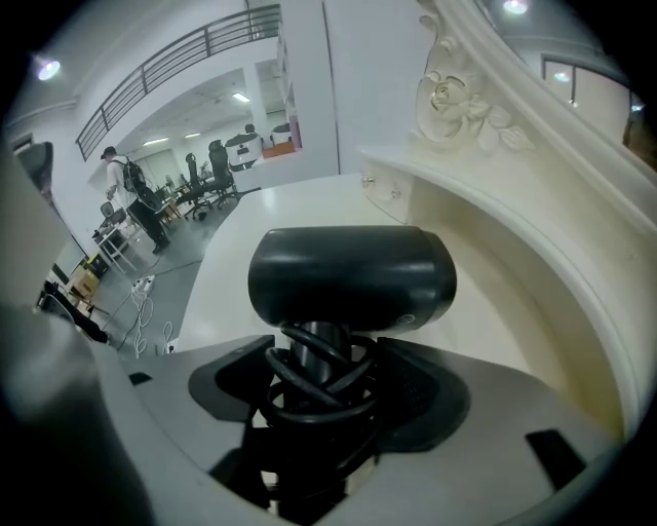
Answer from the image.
<question>Am I right that the hair dryer at pixel x=351, y=276 is wider than 130 millimetres? Answer in JSON.</question>
<answer>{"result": false}</answer>
